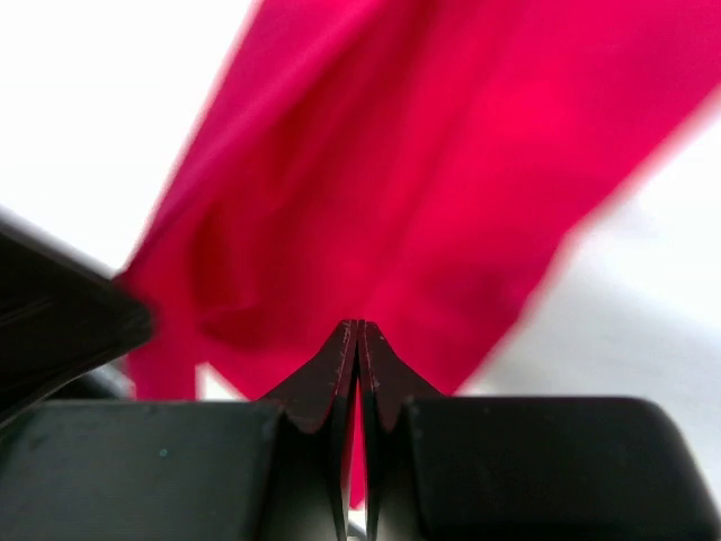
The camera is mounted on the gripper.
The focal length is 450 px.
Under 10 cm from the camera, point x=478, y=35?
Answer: Nope
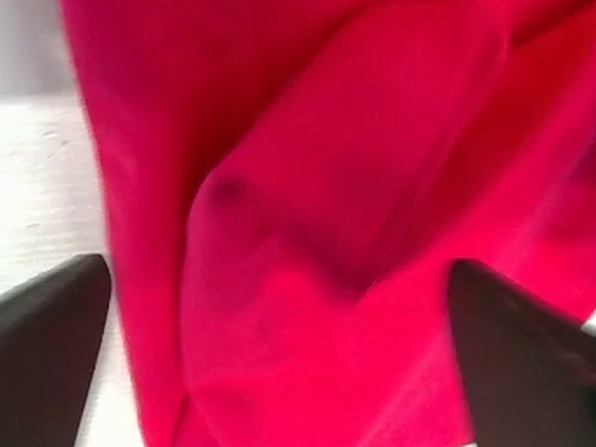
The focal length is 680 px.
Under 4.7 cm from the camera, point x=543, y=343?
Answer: Nope
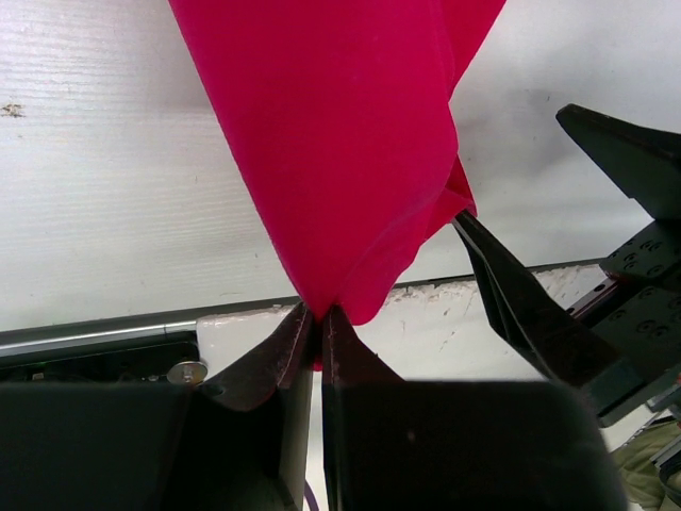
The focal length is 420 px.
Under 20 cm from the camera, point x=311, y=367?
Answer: Yep
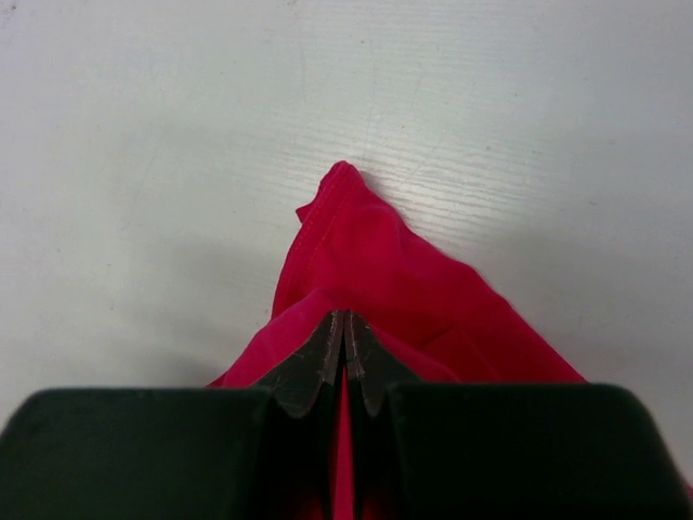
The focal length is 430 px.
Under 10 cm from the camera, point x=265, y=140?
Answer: Nope
